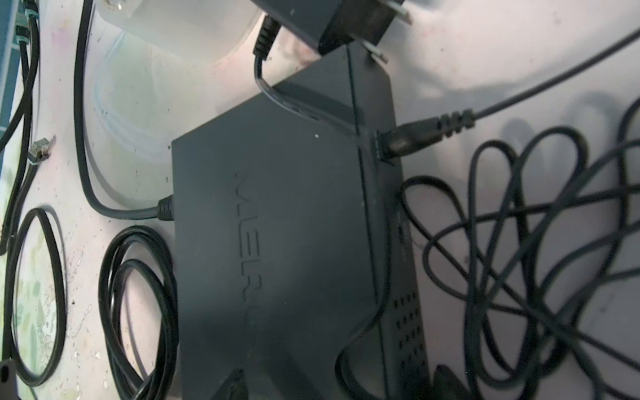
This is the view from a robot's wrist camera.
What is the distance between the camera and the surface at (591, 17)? about 8 cm
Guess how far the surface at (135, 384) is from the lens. about 19 cm
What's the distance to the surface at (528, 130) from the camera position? about 8 cm
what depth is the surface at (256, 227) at about 10 cm
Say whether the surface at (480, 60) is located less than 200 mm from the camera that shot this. yes
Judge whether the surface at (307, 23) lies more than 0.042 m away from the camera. yes
